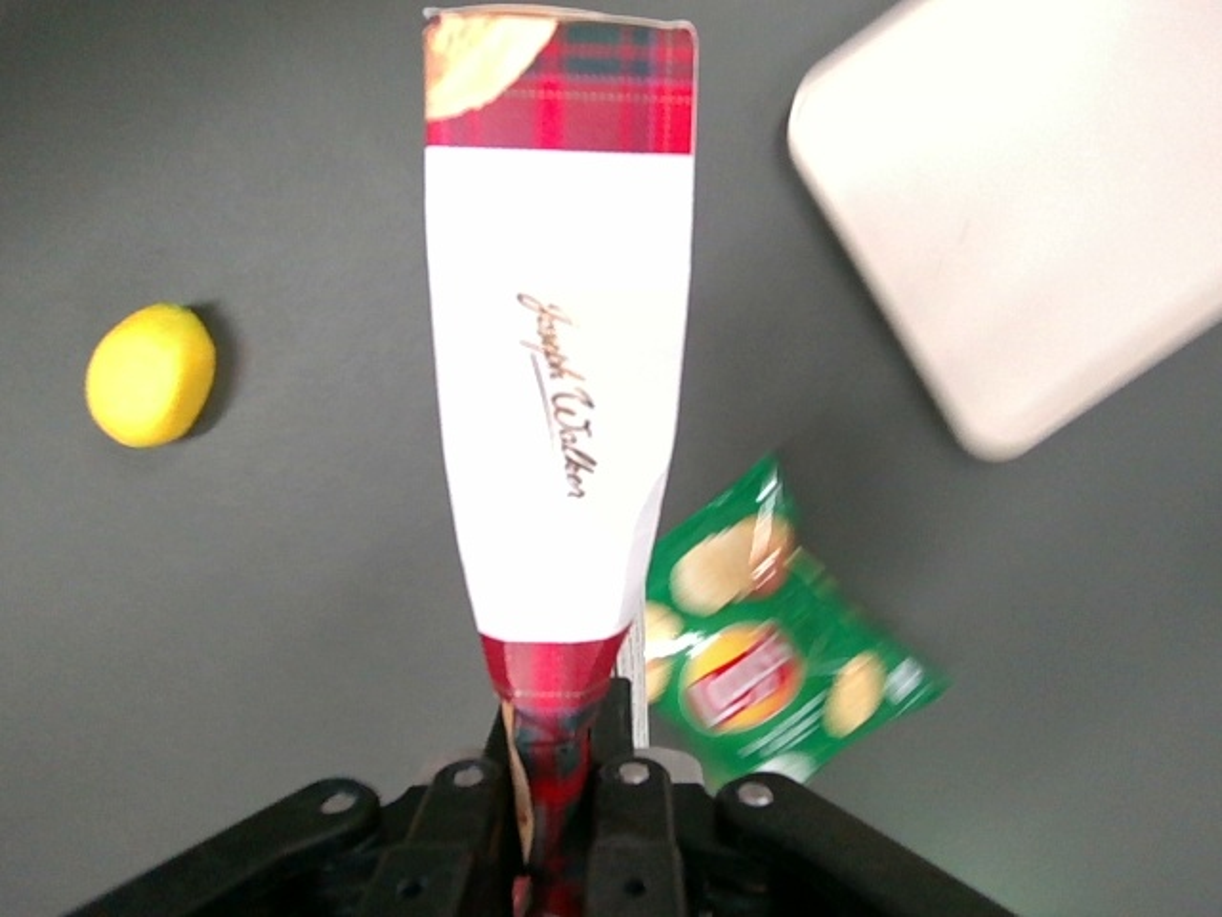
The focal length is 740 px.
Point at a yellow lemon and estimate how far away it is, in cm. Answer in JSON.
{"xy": [147, 375], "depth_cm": 39.5}
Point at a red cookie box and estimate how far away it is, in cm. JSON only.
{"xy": [556, 383], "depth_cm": 10.9}
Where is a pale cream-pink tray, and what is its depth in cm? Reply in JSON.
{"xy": [1032, 209], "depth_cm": 43.5}
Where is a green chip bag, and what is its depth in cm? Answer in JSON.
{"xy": [772, 648], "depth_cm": 44.2}
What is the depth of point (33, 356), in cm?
42.4
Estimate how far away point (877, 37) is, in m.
0.417
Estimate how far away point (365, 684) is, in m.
0.476
